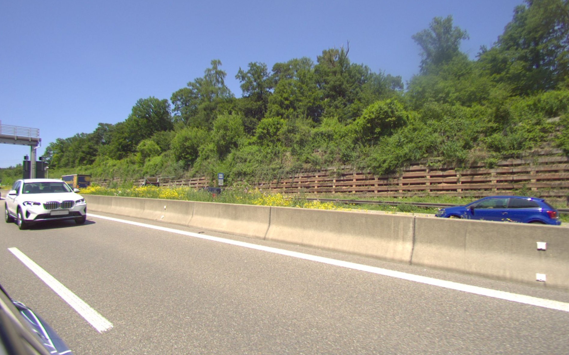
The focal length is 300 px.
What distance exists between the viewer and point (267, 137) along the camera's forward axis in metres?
43.2

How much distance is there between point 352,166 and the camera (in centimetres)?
3194

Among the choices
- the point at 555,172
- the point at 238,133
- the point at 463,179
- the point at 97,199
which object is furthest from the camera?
the point at 238,133

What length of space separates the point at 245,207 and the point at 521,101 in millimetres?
26519

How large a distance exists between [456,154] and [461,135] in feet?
6.18

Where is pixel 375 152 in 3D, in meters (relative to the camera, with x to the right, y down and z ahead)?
(9.27, -2.48, 30.75)

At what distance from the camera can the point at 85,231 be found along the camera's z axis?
921 cm

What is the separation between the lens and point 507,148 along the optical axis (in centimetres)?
2361

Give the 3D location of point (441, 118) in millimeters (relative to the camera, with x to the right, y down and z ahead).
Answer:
(14831, -5456, 28668)

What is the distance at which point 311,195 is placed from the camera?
3235cm

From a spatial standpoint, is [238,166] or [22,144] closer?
[22,144]

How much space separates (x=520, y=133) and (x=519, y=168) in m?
2.69

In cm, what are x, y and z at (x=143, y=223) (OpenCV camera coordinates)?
(-522, 165, 1107)

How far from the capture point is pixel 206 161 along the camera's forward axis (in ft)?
164

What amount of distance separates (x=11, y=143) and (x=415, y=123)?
39934 millimetres

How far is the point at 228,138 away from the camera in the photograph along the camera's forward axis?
4583 cm

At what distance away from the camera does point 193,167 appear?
171ft

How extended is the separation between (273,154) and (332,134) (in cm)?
938

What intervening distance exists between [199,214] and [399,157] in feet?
77.0

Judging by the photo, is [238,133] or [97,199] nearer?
[97,199]

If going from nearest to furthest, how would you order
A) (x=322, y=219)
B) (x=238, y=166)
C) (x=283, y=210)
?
(x=322, y=219) < (x=283, y=210) < (x=238, y=166)

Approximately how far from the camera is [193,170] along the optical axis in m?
52.1

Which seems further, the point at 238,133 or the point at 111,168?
the point at 111,168
